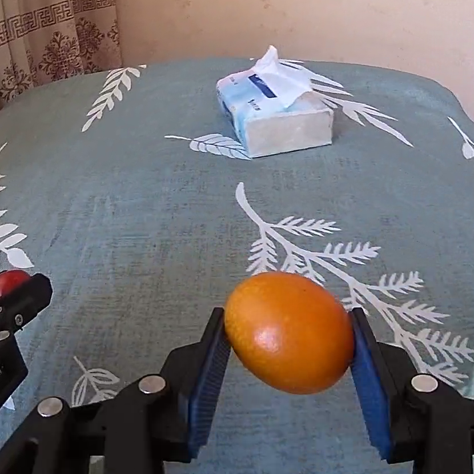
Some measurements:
> If the red fruit seen at (4,282) were put where the orange fruit seen at (287,329) is and the orange fruit seen at (287,329) where the red fruit seen at (4,282) is, would the orange fruit seen at (287,329) be moving away from the camera?
Yes.
> Suppose someone pokes the red fruit seen at (4,282) so it slides right in the picture; does it go toward the centre or away from the centre of the frame?
Toward the centre.
